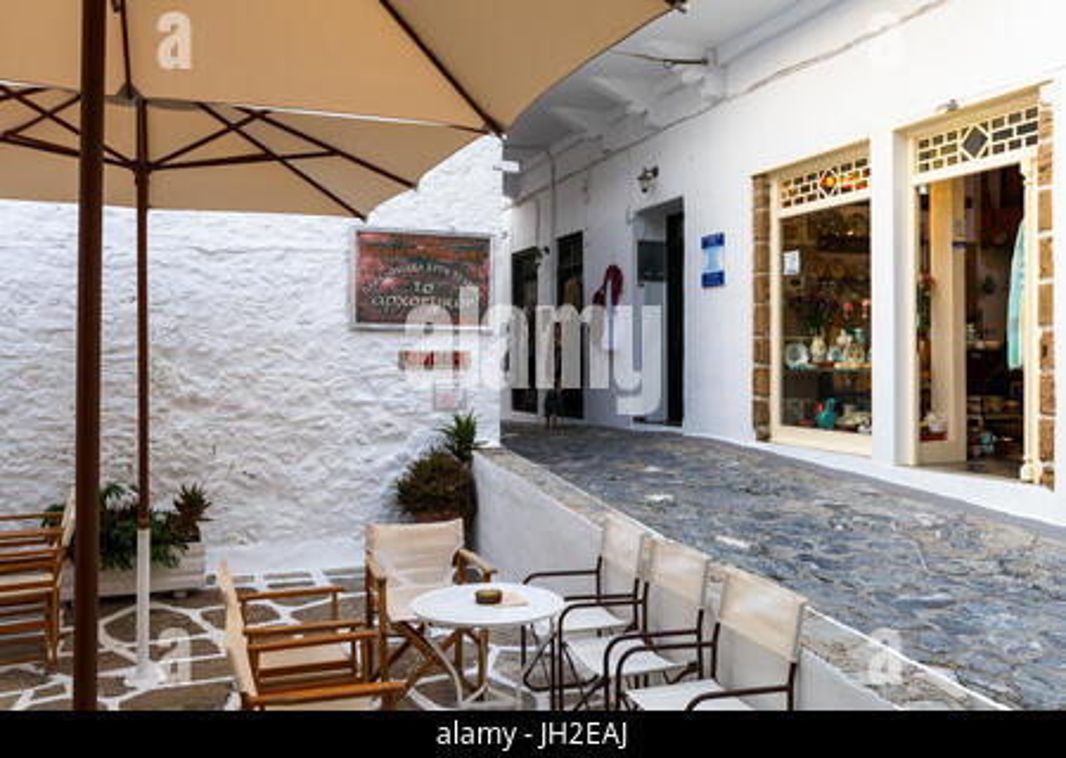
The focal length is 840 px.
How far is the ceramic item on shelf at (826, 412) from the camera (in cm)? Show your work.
Edges: (830, 397), (825, 429)
Real size ~ 28.0 cm
Size in the image = sqrt((830 - 825)**2 + (429 - 397)**2) = 32 px
Depth = focal length * real size / size in the image = 840 * 28.0 / 32 = 735.0 cm
